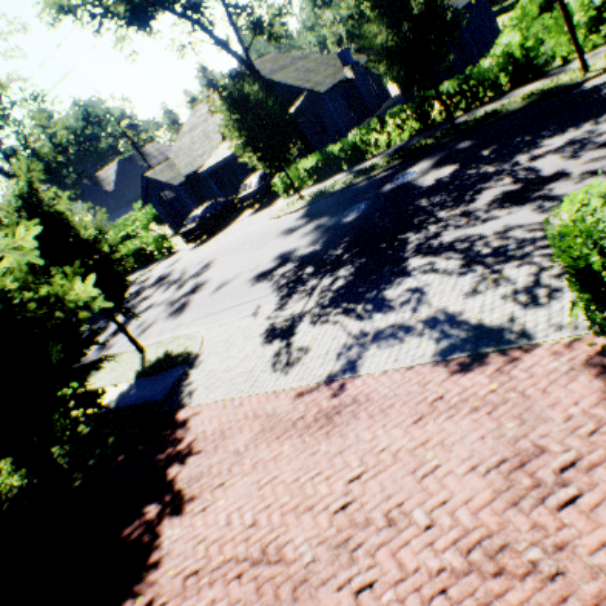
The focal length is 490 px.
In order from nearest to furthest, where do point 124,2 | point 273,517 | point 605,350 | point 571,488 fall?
point 571,488 → point 605,350 → point 273,517 → point 124,2

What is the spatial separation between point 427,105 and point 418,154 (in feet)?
12.1

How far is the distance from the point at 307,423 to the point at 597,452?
4.40 m

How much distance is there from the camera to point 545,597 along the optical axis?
146 inches

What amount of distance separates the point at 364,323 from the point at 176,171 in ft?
121

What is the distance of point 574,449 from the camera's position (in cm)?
467

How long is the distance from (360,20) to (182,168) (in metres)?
29.3

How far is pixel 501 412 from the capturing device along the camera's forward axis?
5.70 m

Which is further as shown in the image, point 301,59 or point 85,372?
point 301,59

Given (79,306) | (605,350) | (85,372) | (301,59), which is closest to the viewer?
(605,350)

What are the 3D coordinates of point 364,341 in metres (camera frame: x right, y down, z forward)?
(1.17, 0.69, 9.12)

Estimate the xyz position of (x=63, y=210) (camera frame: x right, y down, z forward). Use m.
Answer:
(-6.81, -2.73, 14.89)

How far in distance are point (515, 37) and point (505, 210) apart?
11869 millimetres

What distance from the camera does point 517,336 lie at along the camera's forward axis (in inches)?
266

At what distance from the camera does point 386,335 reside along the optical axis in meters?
8.85

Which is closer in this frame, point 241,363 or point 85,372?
point 241,363

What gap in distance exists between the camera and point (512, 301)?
24.3ft

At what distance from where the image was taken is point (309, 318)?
1142 cm

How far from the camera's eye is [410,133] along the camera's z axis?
2147 cm

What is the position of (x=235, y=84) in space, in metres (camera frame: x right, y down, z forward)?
(-2.88, -9.51, 21.13)

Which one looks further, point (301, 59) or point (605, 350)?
point (301, 59)

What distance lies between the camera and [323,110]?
3331 cm

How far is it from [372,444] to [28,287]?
9704 millimetres
